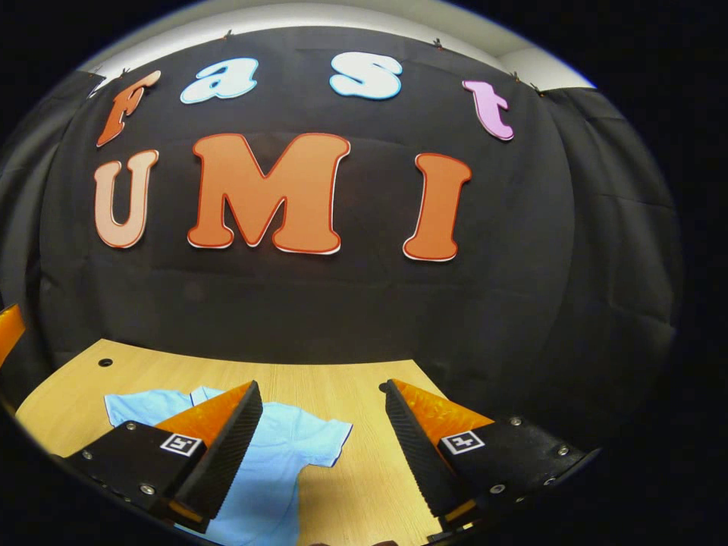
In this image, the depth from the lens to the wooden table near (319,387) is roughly 53.1 cm.
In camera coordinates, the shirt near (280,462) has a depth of 26.9 cm.
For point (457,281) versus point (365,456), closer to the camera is point (365,456).
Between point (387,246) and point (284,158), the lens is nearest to point (284,158).
